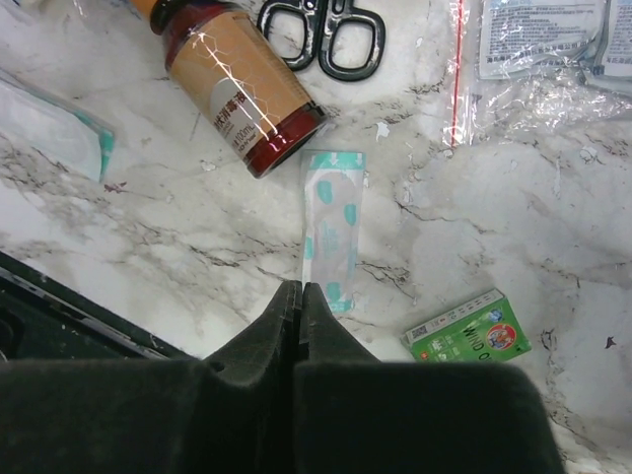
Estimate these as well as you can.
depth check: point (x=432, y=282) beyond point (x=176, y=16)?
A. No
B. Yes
B. Yes
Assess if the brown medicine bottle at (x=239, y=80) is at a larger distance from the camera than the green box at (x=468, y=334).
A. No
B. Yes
A. No
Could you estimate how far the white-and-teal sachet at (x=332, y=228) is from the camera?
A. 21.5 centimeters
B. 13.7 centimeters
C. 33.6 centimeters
A. 21.5 centimeters
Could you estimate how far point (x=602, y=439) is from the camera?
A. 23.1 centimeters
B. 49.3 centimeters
A. 23.1 centimeters
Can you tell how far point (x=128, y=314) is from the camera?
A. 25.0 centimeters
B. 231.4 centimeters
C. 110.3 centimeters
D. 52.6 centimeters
A. 25.0 centimeters
